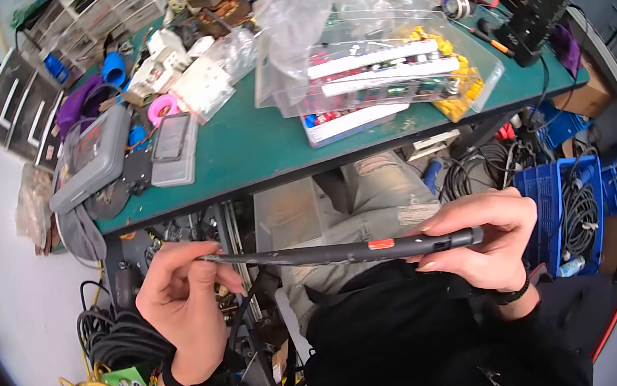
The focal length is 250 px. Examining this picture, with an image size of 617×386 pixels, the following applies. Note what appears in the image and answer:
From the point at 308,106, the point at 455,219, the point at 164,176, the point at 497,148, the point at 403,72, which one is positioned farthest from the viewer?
the point at 497,148

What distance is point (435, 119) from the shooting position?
0.935 feet

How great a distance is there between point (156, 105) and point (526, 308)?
0.63 metres

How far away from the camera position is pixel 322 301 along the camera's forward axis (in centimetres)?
40.4

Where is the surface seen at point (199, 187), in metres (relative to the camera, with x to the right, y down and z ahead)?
(-0.142, -0.004, 0.298)

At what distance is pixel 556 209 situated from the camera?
0.59 metres

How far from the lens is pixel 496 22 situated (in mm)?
309

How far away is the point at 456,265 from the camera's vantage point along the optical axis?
5.24 inches

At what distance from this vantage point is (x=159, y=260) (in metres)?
0.14

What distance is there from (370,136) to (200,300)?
252 millimetres

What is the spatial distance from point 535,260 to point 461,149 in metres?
0.66

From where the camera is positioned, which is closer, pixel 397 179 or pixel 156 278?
pixel 156 278

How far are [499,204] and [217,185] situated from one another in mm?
294

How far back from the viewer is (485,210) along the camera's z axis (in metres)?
0.12

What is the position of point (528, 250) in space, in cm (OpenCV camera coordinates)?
(99.9, 30.2, 76.5)

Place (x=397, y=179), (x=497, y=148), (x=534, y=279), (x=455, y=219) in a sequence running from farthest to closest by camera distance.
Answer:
1. (x=497, y=148)
2. (x=534, y=279)
3. (x=397, y=179)
4. (x=455, y=219)

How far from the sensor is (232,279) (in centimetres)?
18.6

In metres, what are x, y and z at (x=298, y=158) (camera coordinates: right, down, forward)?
(-0.013, -0.041, 0.293)

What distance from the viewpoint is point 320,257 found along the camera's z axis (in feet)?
0.46

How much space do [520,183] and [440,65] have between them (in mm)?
1114

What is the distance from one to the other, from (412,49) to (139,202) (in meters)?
0.41

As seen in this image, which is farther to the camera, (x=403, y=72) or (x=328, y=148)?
(x=328, y=148)

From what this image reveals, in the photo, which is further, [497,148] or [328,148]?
[497,148]
